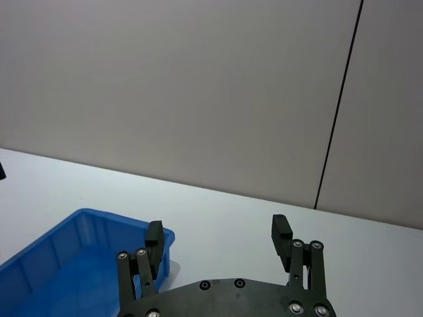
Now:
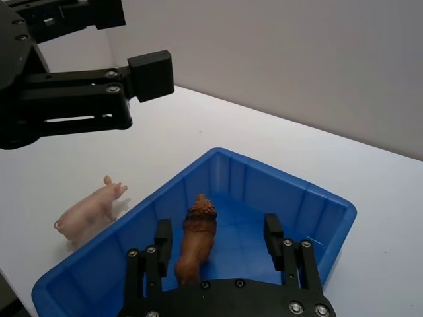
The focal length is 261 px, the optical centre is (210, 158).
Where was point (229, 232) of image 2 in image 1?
[95, 274]
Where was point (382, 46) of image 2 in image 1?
[201, 124]
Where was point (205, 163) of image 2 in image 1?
[72, 222]
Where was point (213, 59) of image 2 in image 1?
[91, 136]
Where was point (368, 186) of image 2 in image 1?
[208, 220]
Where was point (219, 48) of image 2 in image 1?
[95, 128]
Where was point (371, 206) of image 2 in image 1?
[208, 233]
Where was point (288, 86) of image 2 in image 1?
[151, 154]
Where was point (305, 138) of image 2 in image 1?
[168, 191]
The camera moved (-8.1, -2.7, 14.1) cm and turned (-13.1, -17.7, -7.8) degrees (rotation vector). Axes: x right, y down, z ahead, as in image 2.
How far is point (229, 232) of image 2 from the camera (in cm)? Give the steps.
In image 1: (95, 274)
Lens distortion: small
Corrected for the turn = (95, 274) rotated by (13.1, 17.7, 7.8) degrees = (178, 193)
Parallax in x = 178 - 229 = -51 px
Pixels from centre = 178 - 210 = -32 px
Depth = (focal length · move right - pixels from centre · move ahead) / parallax = (261 · (-8.1) - (-32) · 14.1) / (-51) = (-2114.1 - (-451.2)) / (-51) = -1662.9 / (-51) = 32.6 cm
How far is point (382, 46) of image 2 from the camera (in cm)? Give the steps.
In image 1: (201, 124)
Lens distortion: small
Corrected for the turn = (201, 124) rotated by (13.1, 17.7, 7.8) degrees = (295, 62)
Parallax in x = 295 - 382 = -87 px
Pixels from centre = 295 - 210 = 85 px
Depth = (focal length · move right - pixels from centre · move ahead) / parallax = (261 · (-8.1) - 85 · 14.1) / (-87) = (-2114.1 - 1198.5) / (-87) = -3312.6 / (-87) = 38.1 cm
